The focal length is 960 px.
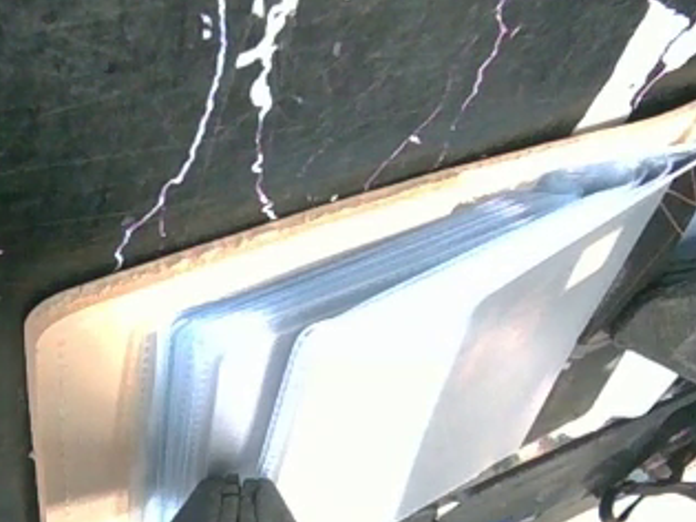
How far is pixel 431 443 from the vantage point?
0.173 meters

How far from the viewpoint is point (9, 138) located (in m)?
0.080

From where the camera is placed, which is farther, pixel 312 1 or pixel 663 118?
pixel 663 118

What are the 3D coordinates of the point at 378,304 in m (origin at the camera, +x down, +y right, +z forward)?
(0.006, 0.004, 0.124)

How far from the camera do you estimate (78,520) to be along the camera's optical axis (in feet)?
0.450

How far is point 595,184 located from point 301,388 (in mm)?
53

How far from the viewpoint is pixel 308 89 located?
98 mm

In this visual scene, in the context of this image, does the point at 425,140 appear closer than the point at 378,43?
No

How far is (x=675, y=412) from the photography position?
1.308ft

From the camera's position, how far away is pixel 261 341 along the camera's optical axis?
116mm

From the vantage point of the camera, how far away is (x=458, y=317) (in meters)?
0.141

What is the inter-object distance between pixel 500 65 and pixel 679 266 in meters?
0.087

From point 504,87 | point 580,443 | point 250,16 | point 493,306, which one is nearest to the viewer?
point 250,16

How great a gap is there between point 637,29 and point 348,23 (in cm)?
4.8

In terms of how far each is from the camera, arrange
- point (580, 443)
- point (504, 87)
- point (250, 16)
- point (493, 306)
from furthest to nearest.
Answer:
point (580, 443) > point (493, 306) > point (504, 87) > point (250, 16)

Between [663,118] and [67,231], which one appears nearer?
[67,231]

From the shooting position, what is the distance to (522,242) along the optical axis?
0.137m

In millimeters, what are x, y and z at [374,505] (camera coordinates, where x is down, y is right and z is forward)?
(47, 5, 181)

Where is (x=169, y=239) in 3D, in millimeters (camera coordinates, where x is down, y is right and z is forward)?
(-2, -20, 105)

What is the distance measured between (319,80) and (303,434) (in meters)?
0.060

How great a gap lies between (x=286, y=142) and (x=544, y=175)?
49 millimetres

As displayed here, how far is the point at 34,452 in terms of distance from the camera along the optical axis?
11.9 cm

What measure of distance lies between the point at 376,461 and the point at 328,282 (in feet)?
0.176
